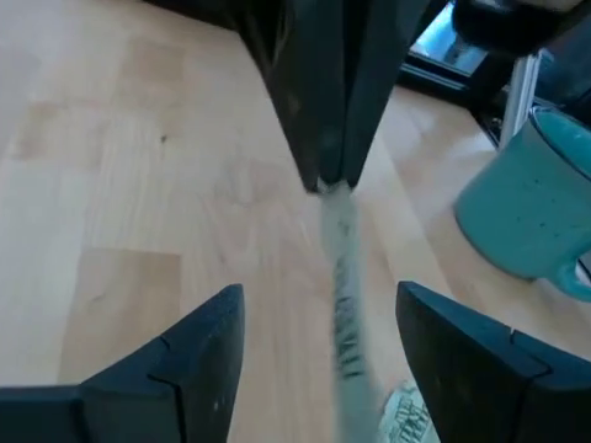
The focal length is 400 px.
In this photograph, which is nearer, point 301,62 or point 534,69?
point 301,62

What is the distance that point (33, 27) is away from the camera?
28.0 cm

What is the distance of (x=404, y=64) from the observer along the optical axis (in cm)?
48.9

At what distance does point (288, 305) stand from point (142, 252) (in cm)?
8.2

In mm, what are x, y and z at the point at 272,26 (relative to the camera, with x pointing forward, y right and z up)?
(109, -6, 53)

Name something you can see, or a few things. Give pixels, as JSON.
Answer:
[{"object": "sachet", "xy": [342, 295]}]

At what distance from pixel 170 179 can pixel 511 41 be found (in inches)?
7.34

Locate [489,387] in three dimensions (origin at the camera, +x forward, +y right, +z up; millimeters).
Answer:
(68, 33, -28)

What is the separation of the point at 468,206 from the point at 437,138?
128 millimetres

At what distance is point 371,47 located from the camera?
0.297 ft

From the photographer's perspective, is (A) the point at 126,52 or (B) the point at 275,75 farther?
(A) the point at 126,52

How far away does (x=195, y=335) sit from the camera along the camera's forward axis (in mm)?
74

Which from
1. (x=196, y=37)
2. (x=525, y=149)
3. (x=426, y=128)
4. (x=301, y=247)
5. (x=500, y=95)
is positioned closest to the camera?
(x=301, y=247)

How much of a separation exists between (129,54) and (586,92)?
2.111 feet

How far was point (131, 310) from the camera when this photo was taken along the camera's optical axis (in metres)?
0.179

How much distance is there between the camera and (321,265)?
0.246 metres

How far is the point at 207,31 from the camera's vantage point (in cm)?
38.4

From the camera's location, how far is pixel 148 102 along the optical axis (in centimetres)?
27.9
